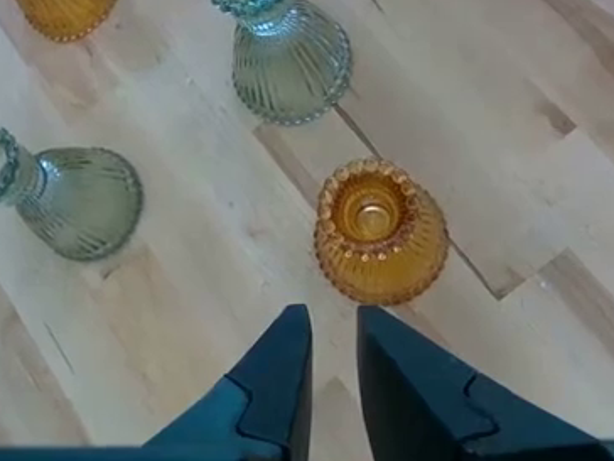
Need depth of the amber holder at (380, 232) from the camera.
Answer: 20.6 cm
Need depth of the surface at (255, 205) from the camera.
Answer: 30.7 cm
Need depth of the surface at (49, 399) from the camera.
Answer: 30.9 cm
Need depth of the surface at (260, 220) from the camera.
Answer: 30.5 cm
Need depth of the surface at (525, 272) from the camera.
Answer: 27.6 cm
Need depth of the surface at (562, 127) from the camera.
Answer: 28.4 cm
